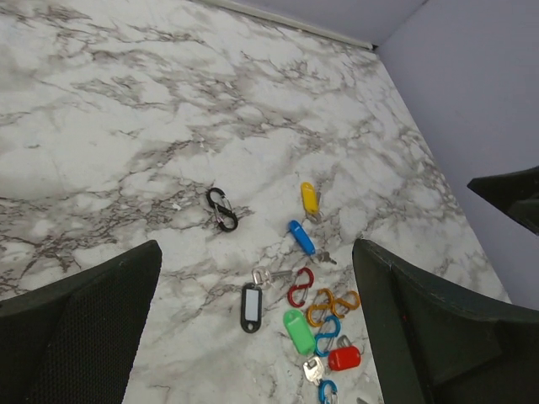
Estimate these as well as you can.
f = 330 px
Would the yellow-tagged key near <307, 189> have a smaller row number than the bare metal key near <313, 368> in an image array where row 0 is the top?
Yes.

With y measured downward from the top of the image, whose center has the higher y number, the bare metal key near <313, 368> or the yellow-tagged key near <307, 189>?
The bare metal key.

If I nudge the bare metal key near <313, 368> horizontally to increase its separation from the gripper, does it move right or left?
Right.

